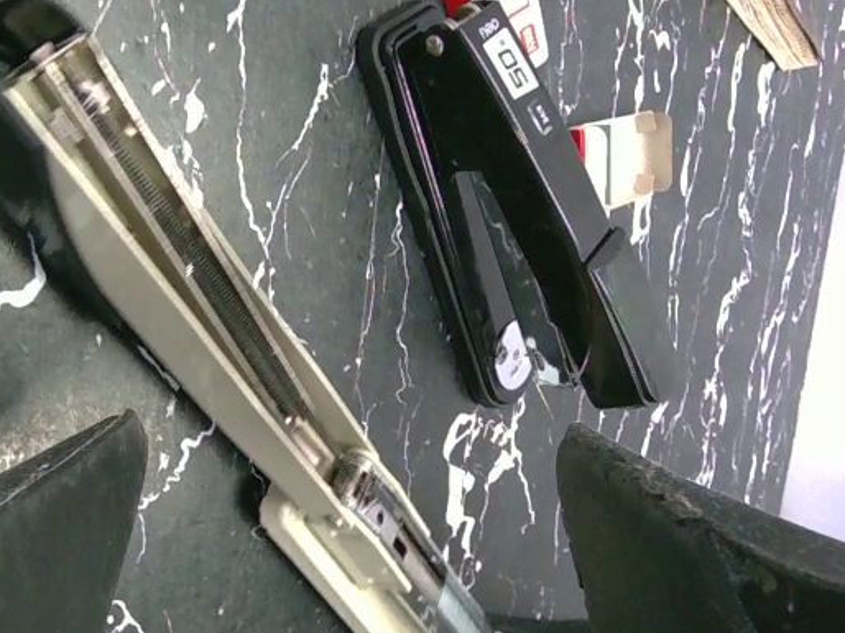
Right now, the long black stapler at pixel <540, 281> is 0.113 metres from the gripper tips.
